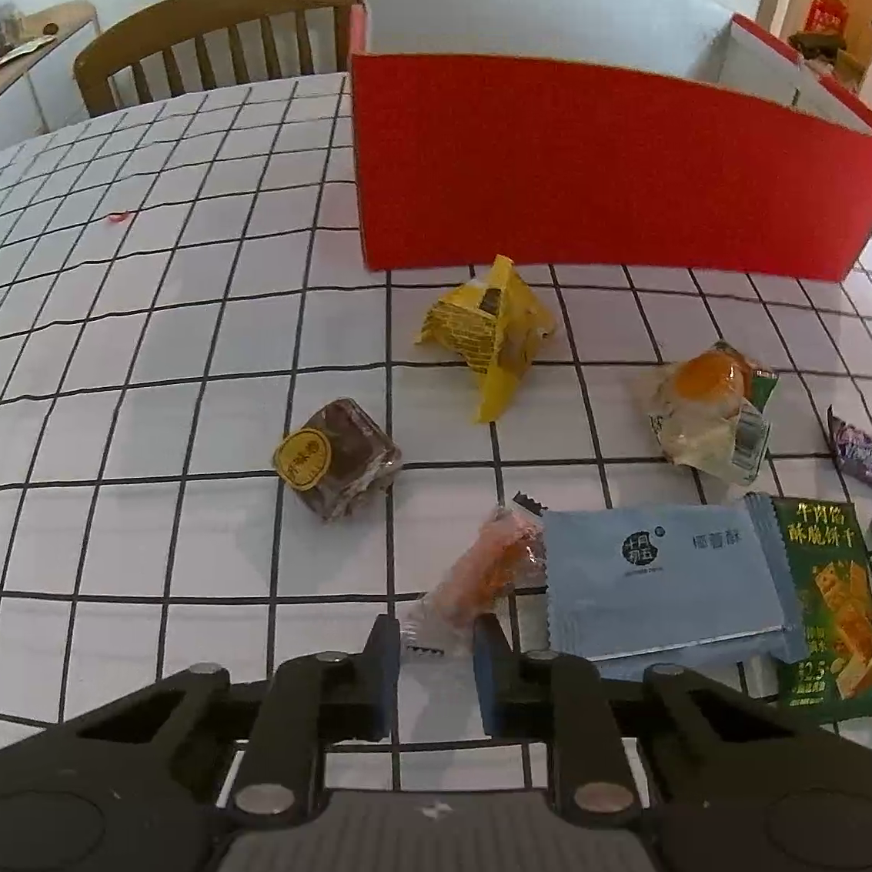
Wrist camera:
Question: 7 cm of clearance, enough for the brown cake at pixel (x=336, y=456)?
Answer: yep

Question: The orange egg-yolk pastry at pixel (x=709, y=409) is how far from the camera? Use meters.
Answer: 0.181

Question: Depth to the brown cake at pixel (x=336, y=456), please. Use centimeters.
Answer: 17.5

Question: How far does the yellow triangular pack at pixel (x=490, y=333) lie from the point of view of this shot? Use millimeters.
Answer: 191

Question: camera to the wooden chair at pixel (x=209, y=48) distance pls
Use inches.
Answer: 25.3

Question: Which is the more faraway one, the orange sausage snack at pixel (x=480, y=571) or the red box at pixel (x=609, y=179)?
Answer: red box

